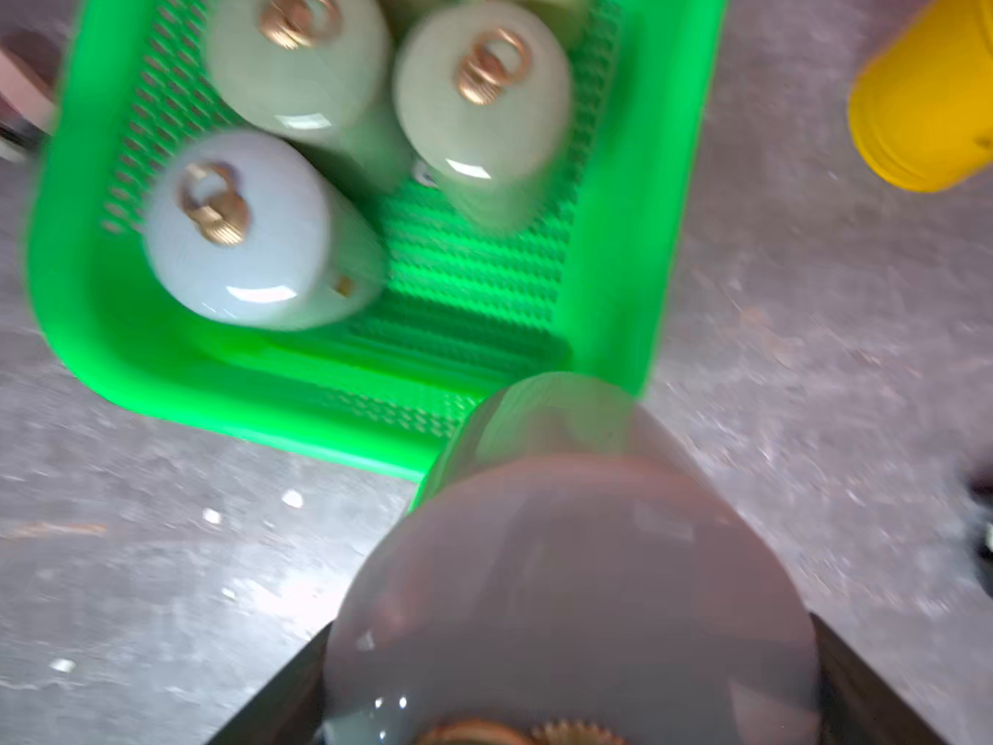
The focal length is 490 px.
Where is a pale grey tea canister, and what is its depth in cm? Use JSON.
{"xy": [264, 250], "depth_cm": 21.4}
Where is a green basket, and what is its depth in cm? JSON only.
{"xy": [357, 392], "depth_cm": 25.2}
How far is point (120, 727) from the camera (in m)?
0.292
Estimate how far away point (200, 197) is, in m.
0.210
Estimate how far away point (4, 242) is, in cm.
30.4
